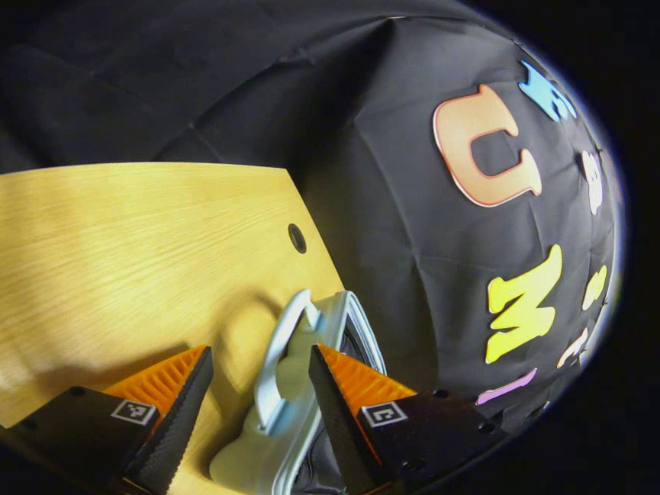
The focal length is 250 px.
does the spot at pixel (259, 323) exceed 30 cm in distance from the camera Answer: No.
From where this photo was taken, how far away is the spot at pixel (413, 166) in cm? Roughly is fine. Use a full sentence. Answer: The spot at pixel (413, 166) is at a depth of 42 cm.
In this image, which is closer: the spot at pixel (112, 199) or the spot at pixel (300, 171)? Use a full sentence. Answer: Checking the spot at pixel (112, 199) against the spot at pixel (300, 171), the one with less depth is the spot at pixel (112, 199).
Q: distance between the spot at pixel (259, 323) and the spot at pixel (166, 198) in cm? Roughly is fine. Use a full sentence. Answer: distance from the spot at pixel (259, 323) to the spot at pixel (166, 198) is roughly 13 cm
